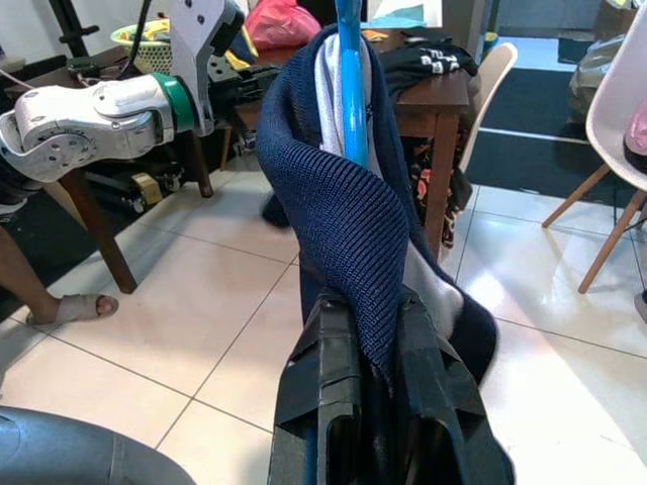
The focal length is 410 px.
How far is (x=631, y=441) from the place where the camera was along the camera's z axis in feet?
2.74

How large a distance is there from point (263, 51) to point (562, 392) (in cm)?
114.1

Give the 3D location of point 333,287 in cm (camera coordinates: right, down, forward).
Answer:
(0.2, 1.1, 8.6)

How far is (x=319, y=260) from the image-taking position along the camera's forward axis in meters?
0.09

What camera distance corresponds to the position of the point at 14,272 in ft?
3.60

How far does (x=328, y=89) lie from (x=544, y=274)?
1252 millimetres

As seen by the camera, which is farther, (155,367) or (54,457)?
(155,367)

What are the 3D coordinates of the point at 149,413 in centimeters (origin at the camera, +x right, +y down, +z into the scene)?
(-42.0, 43.4, 97.6)

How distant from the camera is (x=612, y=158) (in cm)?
100.2

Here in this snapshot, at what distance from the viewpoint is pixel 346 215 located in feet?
0.27

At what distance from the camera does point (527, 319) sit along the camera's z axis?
1.07 m

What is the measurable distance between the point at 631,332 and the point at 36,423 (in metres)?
1.21

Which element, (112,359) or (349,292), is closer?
(349,292)

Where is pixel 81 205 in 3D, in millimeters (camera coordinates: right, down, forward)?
(-645, -76, 1084)

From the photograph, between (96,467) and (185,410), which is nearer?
(96,467)

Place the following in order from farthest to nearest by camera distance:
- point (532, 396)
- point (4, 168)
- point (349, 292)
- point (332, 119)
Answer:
1. point (532, 396)
2. point (4, 168)
3. point (332, 119)
4. point (349, 292)

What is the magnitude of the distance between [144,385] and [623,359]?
1.18 meters

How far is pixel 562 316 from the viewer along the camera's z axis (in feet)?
3.48

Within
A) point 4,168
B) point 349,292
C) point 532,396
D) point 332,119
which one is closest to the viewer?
point 349,292

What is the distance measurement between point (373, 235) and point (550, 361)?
1.09m

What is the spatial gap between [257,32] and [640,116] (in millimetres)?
987

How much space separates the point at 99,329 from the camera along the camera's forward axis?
118.5 centimetres

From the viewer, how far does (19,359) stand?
1.12 m
